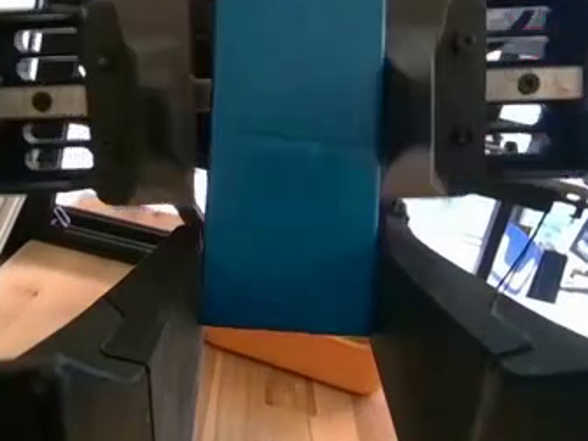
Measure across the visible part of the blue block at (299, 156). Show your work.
Actual size ≈ 2.8 cm
Edge pixels: (212, 152), (377, 160)
Size in pixels = √((377 − 212)² + (160 − 152)²) = 165 px
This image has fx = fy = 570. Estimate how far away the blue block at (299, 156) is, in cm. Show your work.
Depth = focal length × actual size ÷ size in pixels = 570 × 2.8 ÷ 165 = 9.7 cm
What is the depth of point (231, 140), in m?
0.10
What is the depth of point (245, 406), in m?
0.45
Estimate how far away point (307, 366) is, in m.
0.49
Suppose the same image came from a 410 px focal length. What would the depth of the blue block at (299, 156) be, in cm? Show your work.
Depth = focal length × actual size ÷ size in pixels = 410 × 2.8 ÷ 165 = 7.0 cm
